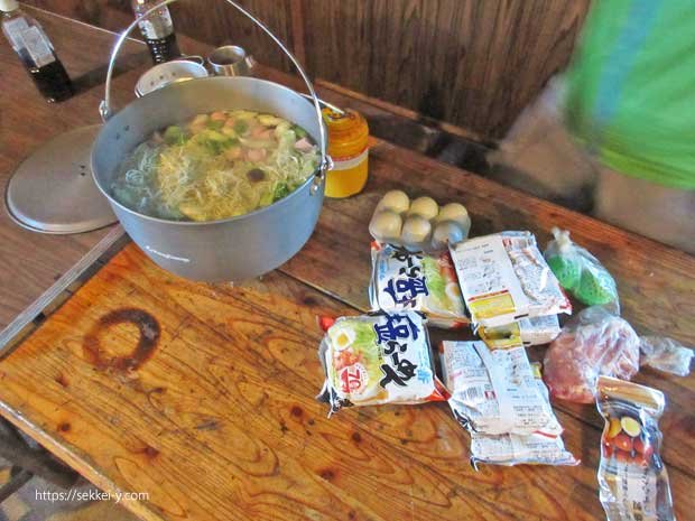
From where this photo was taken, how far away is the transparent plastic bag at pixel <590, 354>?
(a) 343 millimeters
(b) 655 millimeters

(b)

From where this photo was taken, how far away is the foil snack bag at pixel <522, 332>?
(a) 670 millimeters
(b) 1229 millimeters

(a)

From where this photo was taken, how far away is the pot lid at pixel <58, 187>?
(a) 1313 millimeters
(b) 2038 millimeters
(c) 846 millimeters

(c)

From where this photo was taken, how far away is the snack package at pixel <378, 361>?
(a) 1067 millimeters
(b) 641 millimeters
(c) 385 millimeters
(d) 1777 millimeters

(b)

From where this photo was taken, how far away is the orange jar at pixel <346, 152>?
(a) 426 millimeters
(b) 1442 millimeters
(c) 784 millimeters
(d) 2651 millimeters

(c)

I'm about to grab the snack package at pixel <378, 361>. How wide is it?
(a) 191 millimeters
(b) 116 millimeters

(b)

